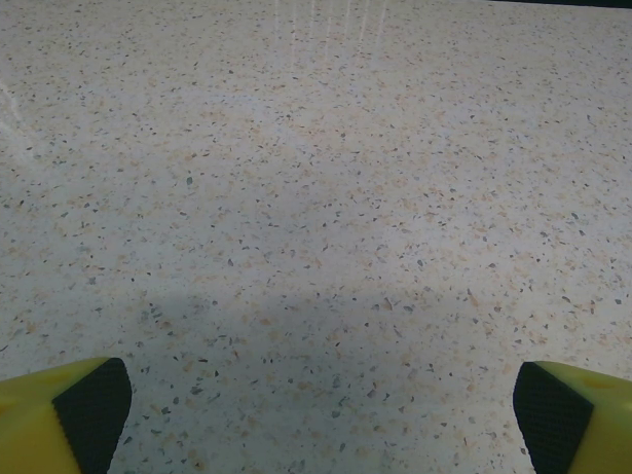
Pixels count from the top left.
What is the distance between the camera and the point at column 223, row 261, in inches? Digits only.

7.3

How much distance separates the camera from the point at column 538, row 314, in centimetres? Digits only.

18.1

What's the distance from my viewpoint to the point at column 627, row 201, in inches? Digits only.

9.1

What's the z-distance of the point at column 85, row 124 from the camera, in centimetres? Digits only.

23.6

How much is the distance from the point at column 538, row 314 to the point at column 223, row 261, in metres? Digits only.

0.147

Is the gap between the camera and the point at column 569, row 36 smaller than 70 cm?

Yes.

